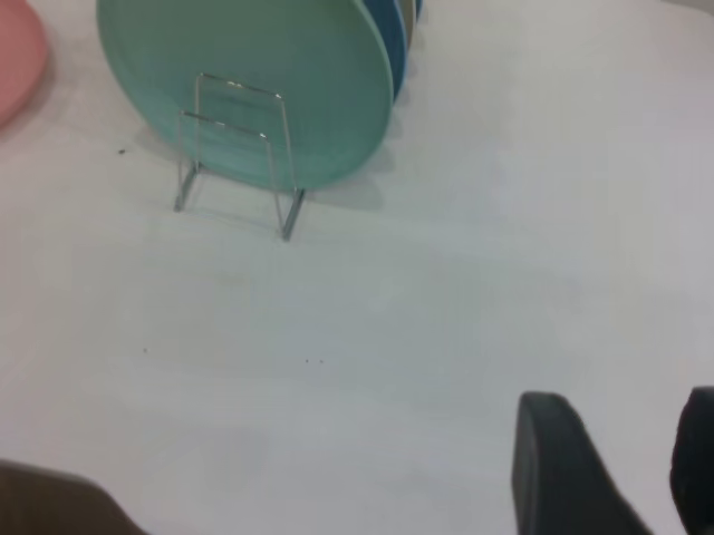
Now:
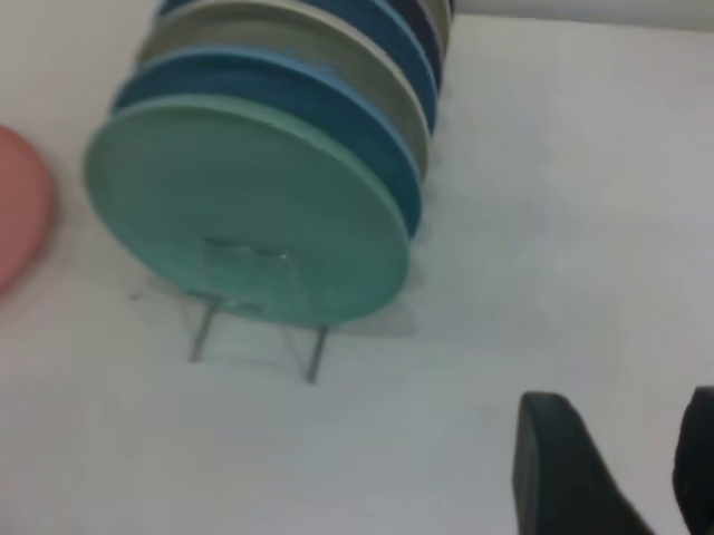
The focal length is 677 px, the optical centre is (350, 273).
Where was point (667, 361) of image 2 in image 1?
[602, 249]
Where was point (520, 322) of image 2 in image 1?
[477, 207]
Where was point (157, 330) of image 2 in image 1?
[143, 181]
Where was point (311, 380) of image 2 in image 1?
[286, 237]
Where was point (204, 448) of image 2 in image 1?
[182, 282]
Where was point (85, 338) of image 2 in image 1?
[72, 181]
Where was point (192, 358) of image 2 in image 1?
[176, 207]
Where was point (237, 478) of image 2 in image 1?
[211, 308]
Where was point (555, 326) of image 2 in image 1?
[508, 212]
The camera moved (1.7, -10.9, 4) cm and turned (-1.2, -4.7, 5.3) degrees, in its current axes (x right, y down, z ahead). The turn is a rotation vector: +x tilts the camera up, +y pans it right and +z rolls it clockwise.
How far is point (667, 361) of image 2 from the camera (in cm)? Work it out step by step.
Same point in image 1: (602, 249)
Lens distortion: small
With the camera's turn undone = (602, 249) rotated by (1.2, 4.7, -5.3) degrees = (664, 207)
Disparity in y = 207 - 361 = -154 px
Pixels from centre = 207 - 273 = -66 px
Depth = (focal length * move down - pixels from centre * move ahead) / disparity = (677 * (-10.9) - (-66) * 4) / (-154) = (-7379.3 - (-264)) / (-154) = -7115.3 / (-154) = 46.2 cm
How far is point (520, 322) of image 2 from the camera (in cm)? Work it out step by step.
Same point in image 1: (477, 207)
Lens distortion: small
With the camera's turn undone = (477, 207) rotated by (1.2, 4.7, -5.3) degrees = (528, 177)
Disparity in y = 177 - 322 = -145 px
Pixels from centre = 177 - 273 = -96 px
Depth = (focal length * move down - pixels from centre * move ahead) / disparity = (677 * (-10.9) - (-96) * 4) / (-145) = (-7379.3 - (-384)) / (-145) = -6995.3 / (-145) = 48.2 cm
